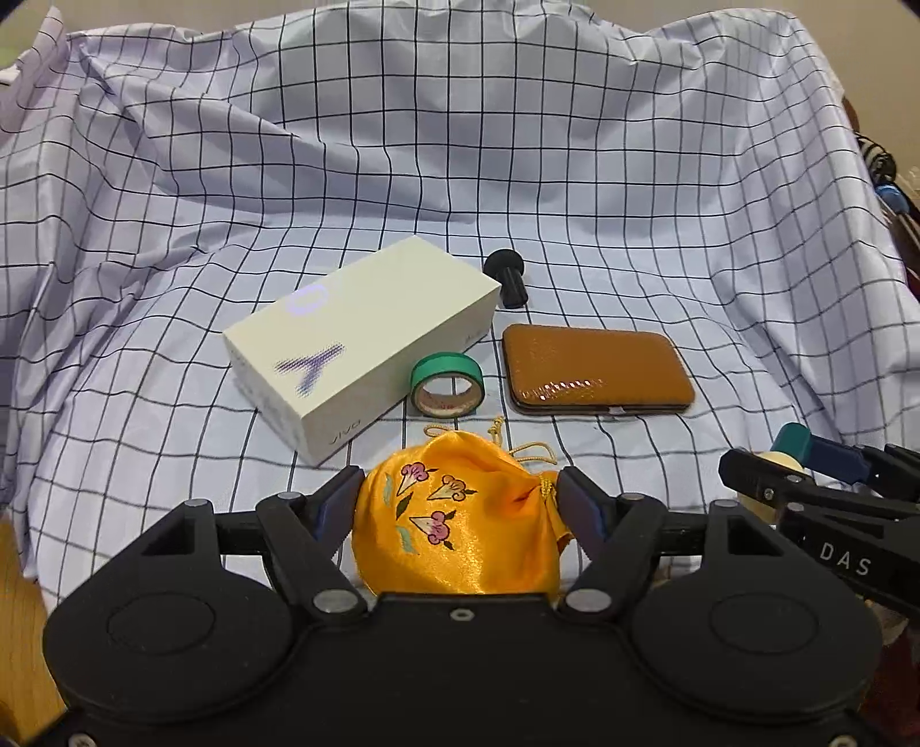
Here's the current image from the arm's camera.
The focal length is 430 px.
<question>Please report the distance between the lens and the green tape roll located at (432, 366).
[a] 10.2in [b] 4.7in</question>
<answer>a</answer>
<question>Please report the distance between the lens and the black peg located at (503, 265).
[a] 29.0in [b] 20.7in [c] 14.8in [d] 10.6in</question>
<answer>c</answer>
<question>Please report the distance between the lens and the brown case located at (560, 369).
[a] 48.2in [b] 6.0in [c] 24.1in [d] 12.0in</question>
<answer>d</answer>
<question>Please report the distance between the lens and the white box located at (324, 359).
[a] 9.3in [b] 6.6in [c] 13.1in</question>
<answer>a</answer>
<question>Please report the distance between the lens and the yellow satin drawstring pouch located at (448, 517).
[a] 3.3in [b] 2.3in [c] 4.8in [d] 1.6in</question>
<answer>c</answer>
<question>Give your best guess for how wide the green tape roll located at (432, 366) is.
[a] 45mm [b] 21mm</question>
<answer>a</answer>
